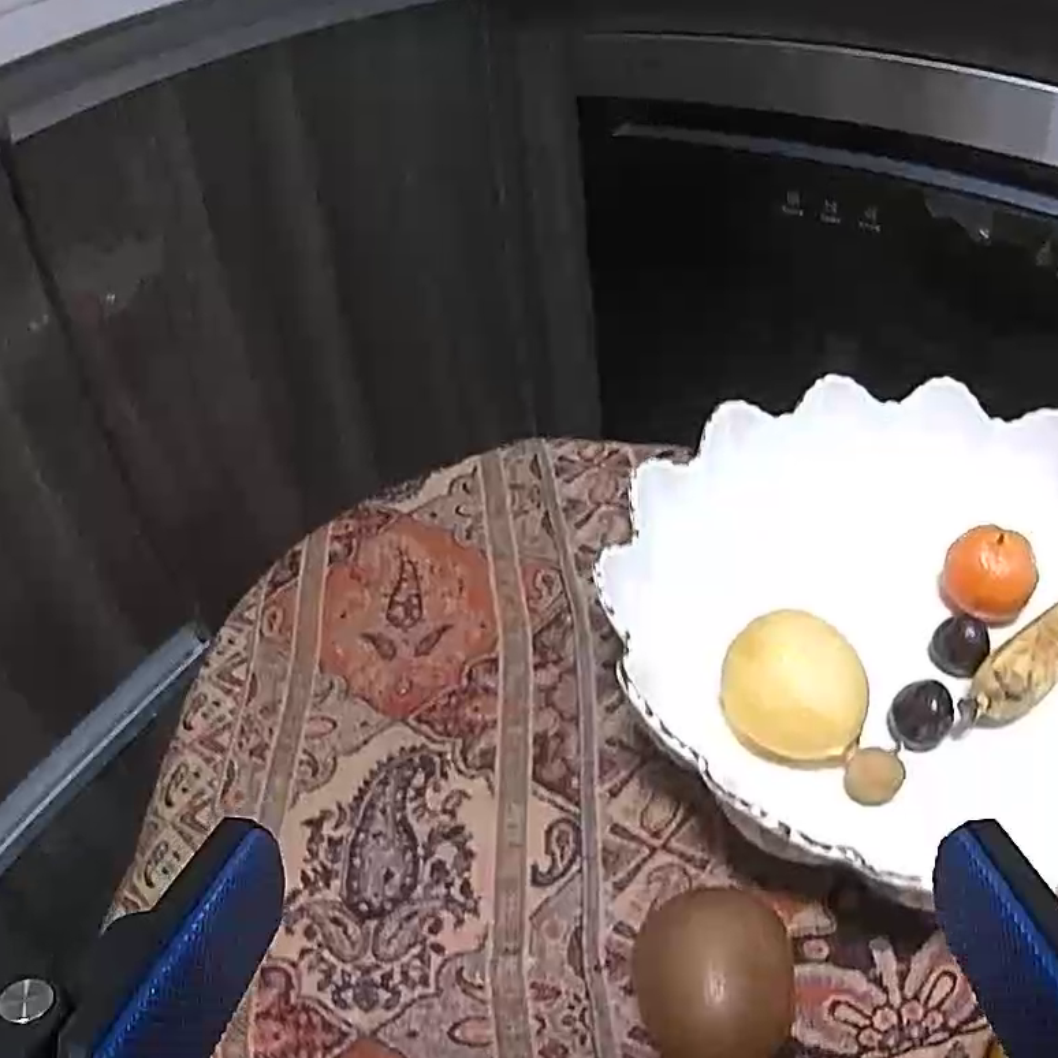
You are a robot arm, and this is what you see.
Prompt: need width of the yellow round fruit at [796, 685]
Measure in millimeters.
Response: Around 58 millimeters across.

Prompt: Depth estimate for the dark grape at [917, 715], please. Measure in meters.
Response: Roughly 0.323 meters.

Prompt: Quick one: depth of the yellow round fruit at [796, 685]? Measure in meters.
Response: Close to 0.308 meters.

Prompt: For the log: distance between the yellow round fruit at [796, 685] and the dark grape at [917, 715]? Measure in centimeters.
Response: Estimated: 5.9 centimeters.

